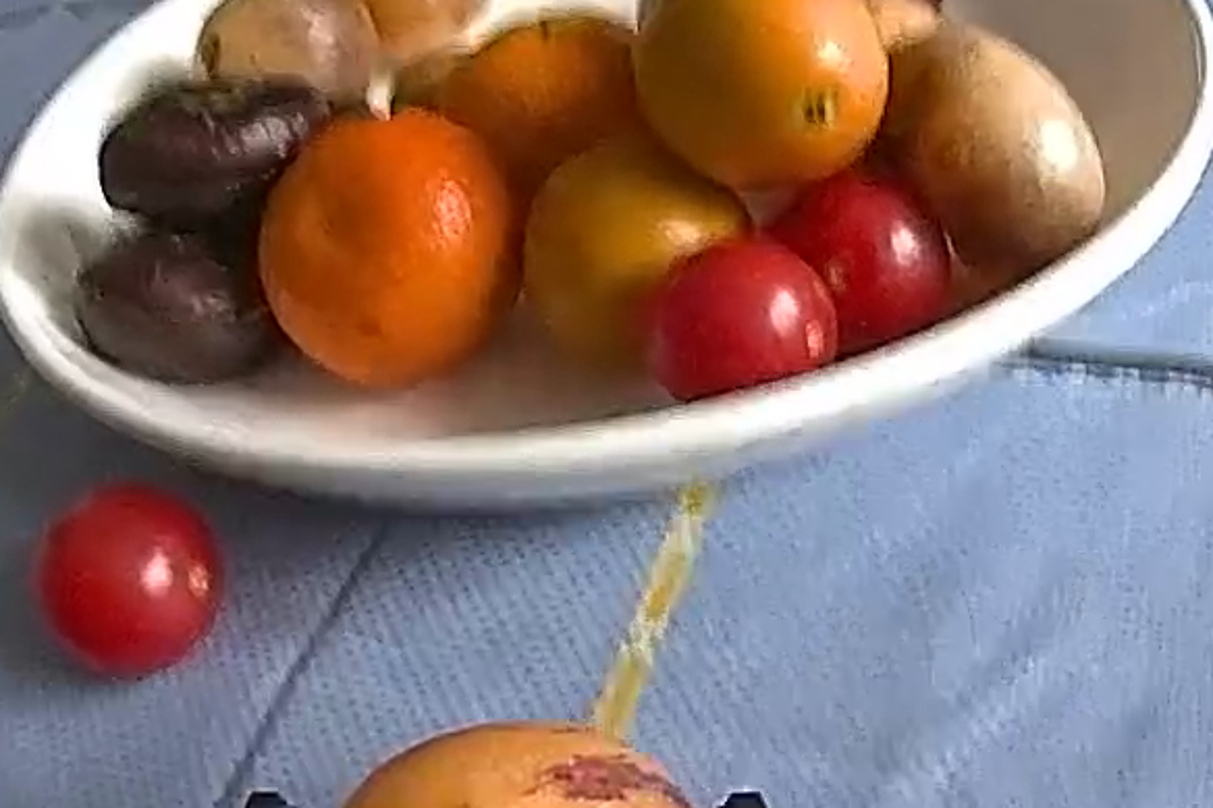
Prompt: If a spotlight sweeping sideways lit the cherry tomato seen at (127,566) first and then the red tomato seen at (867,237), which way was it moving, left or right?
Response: right

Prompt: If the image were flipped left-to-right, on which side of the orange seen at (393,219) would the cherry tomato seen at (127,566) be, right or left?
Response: right

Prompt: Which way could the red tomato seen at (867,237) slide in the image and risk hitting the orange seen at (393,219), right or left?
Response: left

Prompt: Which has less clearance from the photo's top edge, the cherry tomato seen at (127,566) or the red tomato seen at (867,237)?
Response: the red tomato

